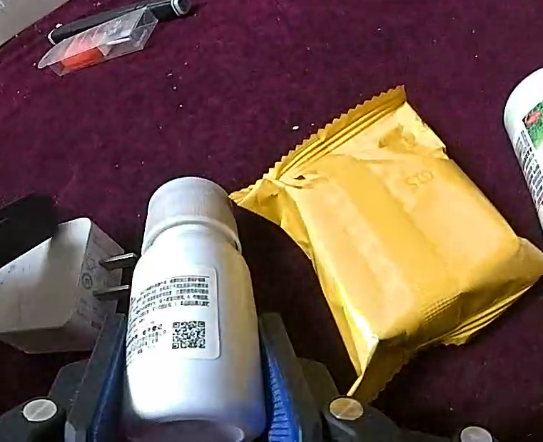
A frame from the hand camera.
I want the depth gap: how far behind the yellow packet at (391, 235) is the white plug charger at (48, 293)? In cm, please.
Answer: 3.6 centimeters
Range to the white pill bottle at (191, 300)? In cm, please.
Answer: 9.9 centimeters
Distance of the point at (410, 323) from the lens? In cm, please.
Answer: 8.8 centimeters
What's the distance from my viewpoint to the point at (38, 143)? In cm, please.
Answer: 23.4 centimeters
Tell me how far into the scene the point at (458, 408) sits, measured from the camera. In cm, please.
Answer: 9.6 centimeters
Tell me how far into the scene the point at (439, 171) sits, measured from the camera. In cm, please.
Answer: 10.7 centimeters
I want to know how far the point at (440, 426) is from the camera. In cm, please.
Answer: 9.5 centimeters
